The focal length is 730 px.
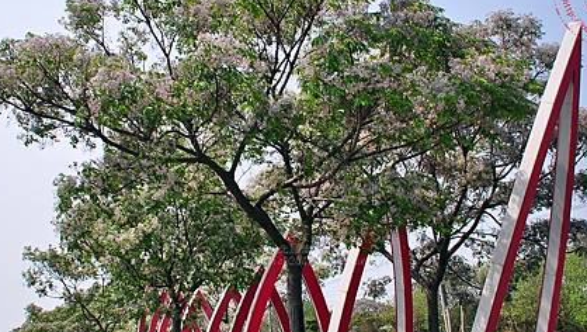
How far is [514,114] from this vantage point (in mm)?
11129

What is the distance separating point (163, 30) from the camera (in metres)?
11.4

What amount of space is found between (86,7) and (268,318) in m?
45.2

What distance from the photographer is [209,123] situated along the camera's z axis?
10.8 metres

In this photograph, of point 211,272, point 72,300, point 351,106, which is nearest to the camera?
point 351,106

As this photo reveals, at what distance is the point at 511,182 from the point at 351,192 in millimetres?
5684

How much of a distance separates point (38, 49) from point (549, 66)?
9.86 metres

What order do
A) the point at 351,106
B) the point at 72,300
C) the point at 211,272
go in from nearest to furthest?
1. the point at 351,106
2. the point at 211,272
3. the point at 72,300

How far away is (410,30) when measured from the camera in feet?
35.4

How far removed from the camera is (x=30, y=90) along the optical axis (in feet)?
35.5

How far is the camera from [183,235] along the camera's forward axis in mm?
17391

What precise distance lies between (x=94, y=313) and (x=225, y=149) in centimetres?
1959

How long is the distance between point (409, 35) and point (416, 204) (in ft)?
8.11

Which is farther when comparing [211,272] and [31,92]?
[211,272]

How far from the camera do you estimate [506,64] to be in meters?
11.4

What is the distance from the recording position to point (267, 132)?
10.3 meters

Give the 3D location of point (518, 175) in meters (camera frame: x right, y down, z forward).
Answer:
(3.49, 0.14, 11.47)

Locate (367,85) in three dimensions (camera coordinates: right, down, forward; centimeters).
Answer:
(103, -113, 1027)

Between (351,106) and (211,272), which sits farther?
(211,272)

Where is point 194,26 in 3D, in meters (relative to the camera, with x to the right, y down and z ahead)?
(-1.49, -2.10, 10.96)

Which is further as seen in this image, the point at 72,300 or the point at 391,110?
the point at 72,300

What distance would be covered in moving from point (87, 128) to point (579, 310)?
36.3m

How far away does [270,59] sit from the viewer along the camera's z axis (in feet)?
38.1
